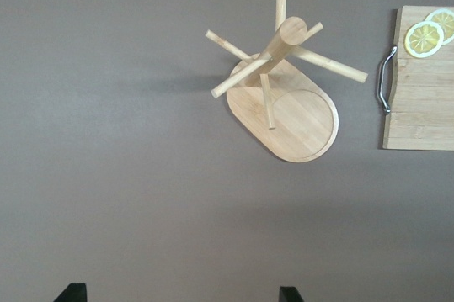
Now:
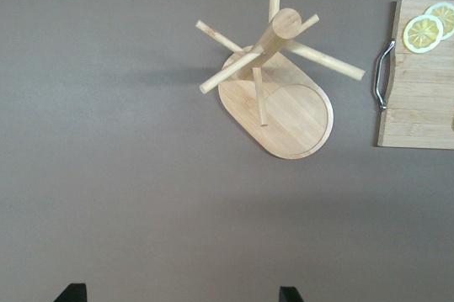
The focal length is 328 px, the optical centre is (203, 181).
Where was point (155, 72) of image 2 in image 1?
[165, 81]
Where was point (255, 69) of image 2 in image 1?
[263, 75]
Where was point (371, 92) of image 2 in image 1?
[375, 96]
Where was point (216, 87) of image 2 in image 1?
[225, 94]
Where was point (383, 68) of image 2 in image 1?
[386, 73]
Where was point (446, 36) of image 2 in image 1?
[447, 41]
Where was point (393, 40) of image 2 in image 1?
[395, 46]
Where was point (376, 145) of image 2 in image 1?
[382, 147]
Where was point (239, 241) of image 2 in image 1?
[248, 243]
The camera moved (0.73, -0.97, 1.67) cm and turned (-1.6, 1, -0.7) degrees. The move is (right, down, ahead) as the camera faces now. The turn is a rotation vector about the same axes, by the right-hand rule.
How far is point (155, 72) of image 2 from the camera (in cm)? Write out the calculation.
Same point in image 1: (165, 81)
Lens distortion: small
Without the rotation = (165, 81) rotated by (1.6, -1, 0.7) degrees = (160, 70)
Parallax in x = 160 - 155 = 5 px, too small to triangulate
Depth by eye ≈ 55.3 cm
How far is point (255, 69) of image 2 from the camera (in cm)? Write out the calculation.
Same point in image 1: (263, 75)
Lens distortion: small
Without the rotation = (263, 75) rotated by (1.6, -1, 0.7) degrees = (259, 66)
Parallax in x = 259 - 255 = 4 px, too small to triangulate
Depth by eye ≈ 41.9 cm
